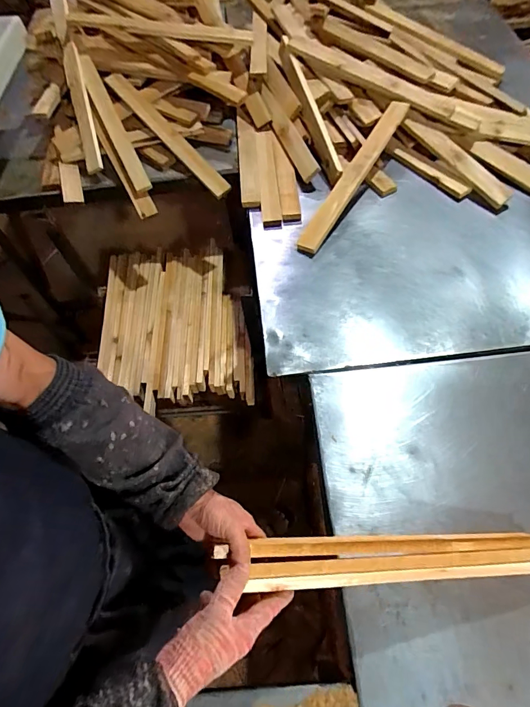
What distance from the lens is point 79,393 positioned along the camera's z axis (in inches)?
16.64

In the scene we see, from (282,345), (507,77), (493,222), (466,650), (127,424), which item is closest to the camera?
(127,424)

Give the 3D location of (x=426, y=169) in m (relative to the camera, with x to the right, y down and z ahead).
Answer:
(0.429, -0.479, 1.082)

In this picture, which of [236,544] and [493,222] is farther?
[493,222]

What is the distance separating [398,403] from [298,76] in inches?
37.58

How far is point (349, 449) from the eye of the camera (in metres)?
0.710

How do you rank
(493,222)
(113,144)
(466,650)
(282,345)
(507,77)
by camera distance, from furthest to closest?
(507,77) > (113,144) > (493,222) > (282,345) > (466,650)

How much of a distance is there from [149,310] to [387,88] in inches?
33.62

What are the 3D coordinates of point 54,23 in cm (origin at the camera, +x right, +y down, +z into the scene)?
(-56.4, -87.9, 118.1)

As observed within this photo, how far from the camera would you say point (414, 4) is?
5.054 ft

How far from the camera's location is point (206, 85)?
114.4cm

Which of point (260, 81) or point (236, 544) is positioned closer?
point (236, 544)

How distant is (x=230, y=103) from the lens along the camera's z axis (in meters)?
1.175

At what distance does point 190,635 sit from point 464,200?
1075 mm

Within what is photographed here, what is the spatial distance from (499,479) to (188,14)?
1466 mm

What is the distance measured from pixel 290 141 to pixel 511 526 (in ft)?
3.470

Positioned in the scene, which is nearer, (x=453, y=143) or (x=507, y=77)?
(x=453, y=143)

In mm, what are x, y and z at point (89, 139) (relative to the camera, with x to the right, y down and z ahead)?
(-471, -569, 1152)

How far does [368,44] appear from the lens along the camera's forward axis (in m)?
1.314

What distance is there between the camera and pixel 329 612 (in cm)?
106.1

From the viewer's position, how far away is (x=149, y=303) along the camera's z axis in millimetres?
1197

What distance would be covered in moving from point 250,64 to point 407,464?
120.3 centimetres

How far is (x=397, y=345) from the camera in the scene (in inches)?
31.91
